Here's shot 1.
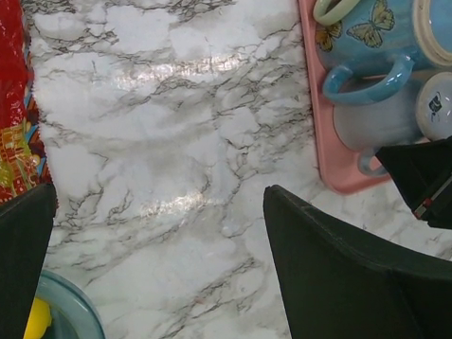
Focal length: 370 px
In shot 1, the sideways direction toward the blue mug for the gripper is right.
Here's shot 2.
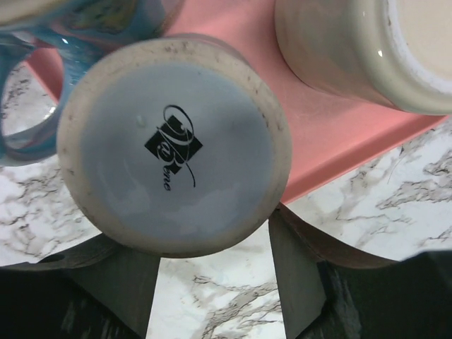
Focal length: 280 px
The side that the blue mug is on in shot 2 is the left.
